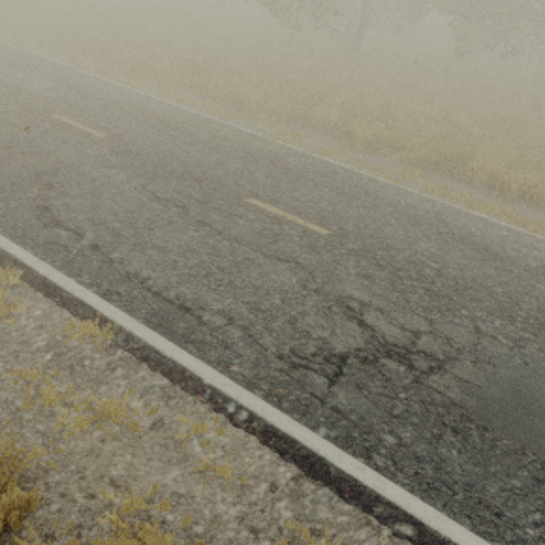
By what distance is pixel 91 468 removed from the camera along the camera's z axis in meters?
4.41

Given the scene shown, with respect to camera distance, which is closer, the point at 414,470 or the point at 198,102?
the point at 414,470

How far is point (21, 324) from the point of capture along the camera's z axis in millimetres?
5994

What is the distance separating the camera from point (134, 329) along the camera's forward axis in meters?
5.97

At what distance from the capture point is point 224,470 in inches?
176

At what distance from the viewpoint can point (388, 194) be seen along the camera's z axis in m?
11.1

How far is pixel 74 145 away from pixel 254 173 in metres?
3.10

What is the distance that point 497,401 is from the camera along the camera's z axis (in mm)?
5651

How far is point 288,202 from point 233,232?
1680 millimetres

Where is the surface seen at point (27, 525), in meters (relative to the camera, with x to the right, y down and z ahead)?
(-1.68, 1.73, 3.85)

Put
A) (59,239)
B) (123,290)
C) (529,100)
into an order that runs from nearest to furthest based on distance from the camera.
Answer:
(123,290), (59,239), (529,100)

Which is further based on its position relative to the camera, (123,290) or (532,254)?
(532,254)

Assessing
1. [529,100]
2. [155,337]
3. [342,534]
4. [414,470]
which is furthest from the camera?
[529,100]

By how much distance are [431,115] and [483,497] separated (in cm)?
1538

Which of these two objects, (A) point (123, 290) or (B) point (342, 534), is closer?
(B) point (342, 534)

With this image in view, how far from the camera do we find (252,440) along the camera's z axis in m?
4.90

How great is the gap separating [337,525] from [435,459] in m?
1.09

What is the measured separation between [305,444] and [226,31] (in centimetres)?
2662

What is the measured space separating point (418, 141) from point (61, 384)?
11.4 meters

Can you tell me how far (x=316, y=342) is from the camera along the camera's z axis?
6143 mm

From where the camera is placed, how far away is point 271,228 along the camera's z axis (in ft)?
28.2
